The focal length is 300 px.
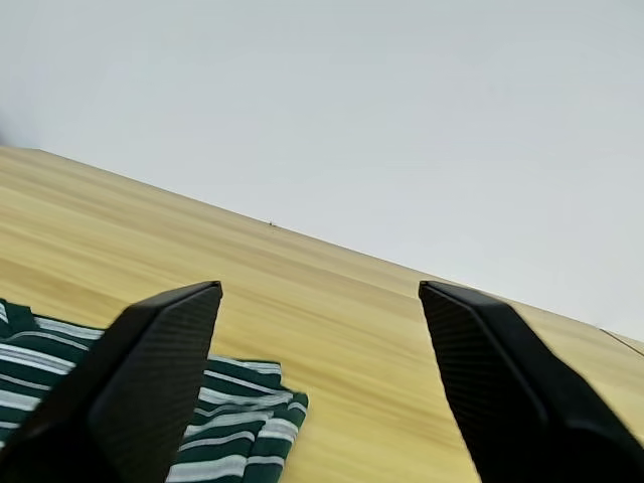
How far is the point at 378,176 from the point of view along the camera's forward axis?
0.69 metres

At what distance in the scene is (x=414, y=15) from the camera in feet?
1.93

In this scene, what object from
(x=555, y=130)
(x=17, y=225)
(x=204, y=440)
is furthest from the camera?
(x=555, y=130)

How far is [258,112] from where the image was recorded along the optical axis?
69.5 centimetres

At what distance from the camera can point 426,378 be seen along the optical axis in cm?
33.4

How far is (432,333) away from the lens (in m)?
0.09

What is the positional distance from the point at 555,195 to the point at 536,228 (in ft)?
0.24

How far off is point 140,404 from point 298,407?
0.20m

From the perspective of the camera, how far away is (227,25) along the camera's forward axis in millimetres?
649

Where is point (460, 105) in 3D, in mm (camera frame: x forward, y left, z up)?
(619, -276, 312)

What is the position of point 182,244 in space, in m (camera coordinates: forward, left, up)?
(0.494, 0.228, 0.025)

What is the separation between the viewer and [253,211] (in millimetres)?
764

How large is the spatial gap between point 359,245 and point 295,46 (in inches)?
17.60

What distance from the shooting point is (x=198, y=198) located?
777 mm

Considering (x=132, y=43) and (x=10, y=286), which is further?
(x=132, y=43)

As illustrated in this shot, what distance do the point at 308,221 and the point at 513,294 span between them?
504 mm

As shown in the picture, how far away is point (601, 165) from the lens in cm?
59.1

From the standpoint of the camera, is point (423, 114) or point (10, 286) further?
point (423, 114)

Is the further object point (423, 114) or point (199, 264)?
point (423, 114)

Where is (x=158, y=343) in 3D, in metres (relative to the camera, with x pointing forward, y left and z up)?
(0.068, 0.036, -0.019)

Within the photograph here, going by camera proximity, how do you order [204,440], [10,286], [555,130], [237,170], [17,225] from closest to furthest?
[204,440]
[10,286]
[17,225]
[555,130]
[237,170]

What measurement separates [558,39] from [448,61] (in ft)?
0.64

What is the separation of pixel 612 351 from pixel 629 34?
23.05 inches
